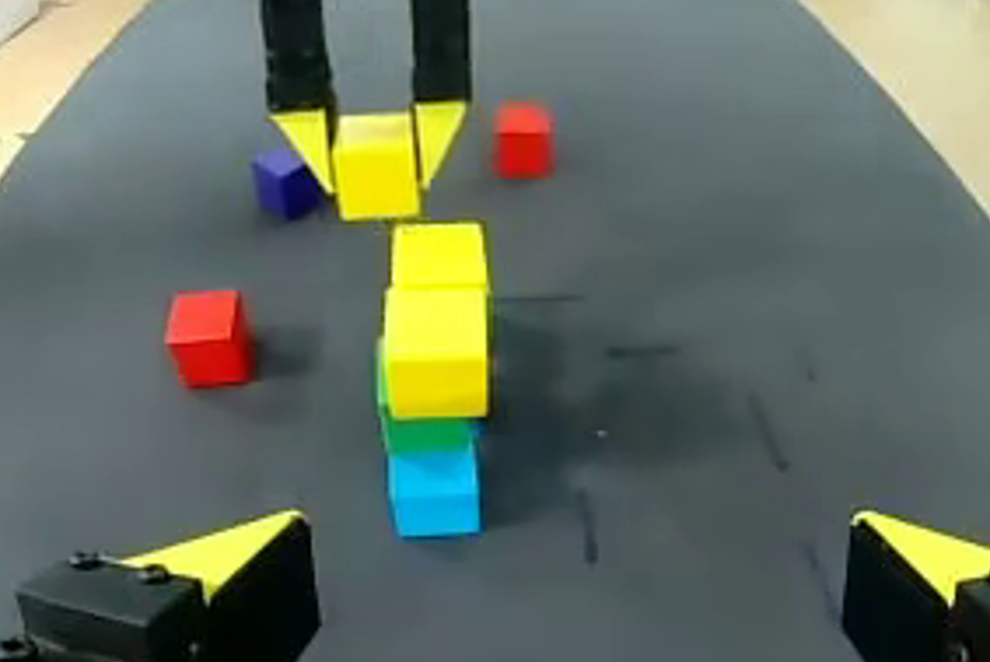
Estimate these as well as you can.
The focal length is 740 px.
Could you check which is nearer to the camera, the blue cube at pixel <432, 485> or the purple cube at pixel <285, 183>? The blue cube
How wide does the yellow cube at pixel <432, 323> measure? Around 3 centimeters
